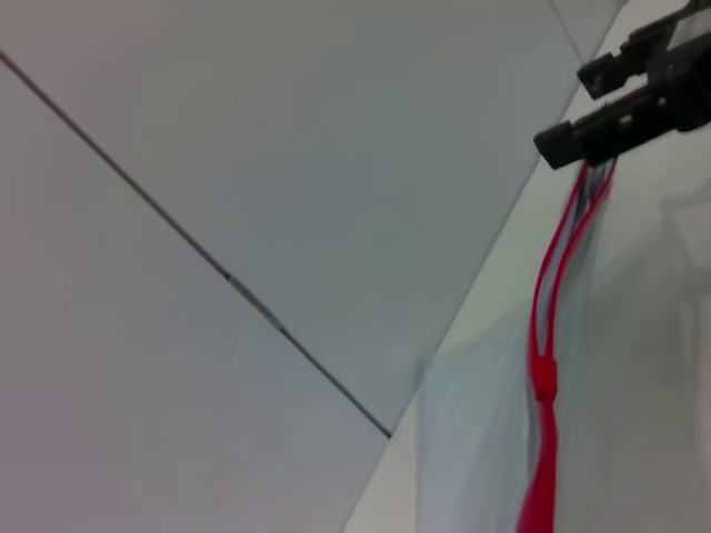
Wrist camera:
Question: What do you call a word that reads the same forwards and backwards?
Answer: A palindrome

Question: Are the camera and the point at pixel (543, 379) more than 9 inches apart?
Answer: Yes.

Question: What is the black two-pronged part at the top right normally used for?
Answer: It is used to grasp and hold objects.

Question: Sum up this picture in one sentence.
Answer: A red strap that splits into two thin strands hangs from black gripper fingers, beside pale grey panels with a dark seam between them.

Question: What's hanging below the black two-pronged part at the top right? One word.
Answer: Strap

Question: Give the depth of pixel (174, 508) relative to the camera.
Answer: 13.9 inches.

